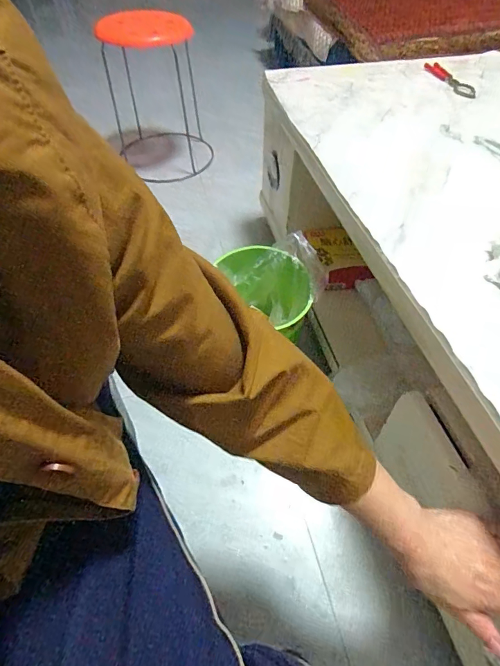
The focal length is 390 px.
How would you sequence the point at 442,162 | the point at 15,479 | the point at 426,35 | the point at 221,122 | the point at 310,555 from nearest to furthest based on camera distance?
the point at 15,479, the point at 442,162, the point at 310,555, the point at 426,35, the point at 221,122

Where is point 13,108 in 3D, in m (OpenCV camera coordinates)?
(-0.080, -0.077, 0.129)

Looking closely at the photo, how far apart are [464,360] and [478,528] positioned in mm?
174

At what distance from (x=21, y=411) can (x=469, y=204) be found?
631 millimetres

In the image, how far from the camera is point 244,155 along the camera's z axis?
1.618 m

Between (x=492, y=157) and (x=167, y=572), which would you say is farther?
(x=492, y=157)

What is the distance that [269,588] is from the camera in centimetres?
67.3

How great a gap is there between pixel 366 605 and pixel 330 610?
0.059 metres

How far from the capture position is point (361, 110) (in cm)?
73.4

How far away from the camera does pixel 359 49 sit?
111.9cm

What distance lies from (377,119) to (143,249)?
68.8 centimetres

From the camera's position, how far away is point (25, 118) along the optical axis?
132mm

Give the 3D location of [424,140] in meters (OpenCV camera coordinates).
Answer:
(0.323, -0.357, 0.670)

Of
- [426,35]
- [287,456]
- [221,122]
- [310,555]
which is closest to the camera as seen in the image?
[287,456]

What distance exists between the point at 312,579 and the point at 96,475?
59.5cm

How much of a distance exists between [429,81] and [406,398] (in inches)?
28.29

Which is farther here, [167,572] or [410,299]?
[410,299]

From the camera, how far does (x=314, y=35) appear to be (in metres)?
1.250

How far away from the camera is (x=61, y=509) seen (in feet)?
0.895

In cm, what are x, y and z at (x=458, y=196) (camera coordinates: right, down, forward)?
(33.0, -21.8, 57.9)

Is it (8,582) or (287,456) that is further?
(287,456)

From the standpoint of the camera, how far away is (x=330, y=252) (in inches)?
36.26

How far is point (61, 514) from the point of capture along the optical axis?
0.892 ft
